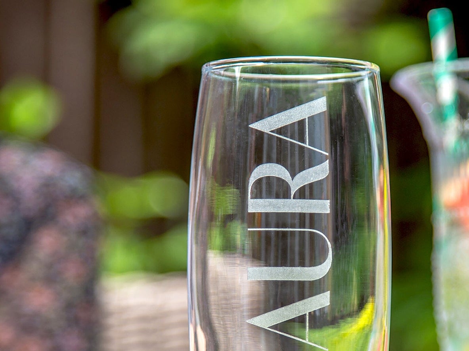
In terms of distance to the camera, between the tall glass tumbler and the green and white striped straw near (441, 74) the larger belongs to the green and white striped straw.
